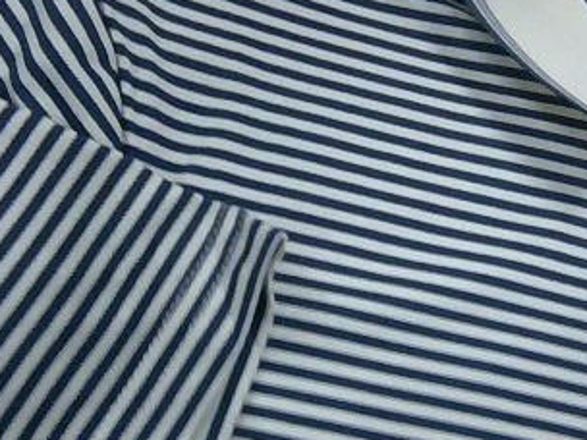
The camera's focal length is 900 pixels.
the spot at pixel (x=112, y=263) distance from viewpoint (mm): 230
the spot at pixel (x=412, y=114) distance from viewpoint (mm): 271
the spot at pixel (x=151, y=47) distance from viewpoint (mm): 250
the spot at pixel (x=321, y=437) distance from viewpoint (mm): 234
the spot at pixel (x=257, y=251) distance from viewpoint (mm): 237
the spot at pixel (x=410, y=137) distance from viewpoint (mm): 268
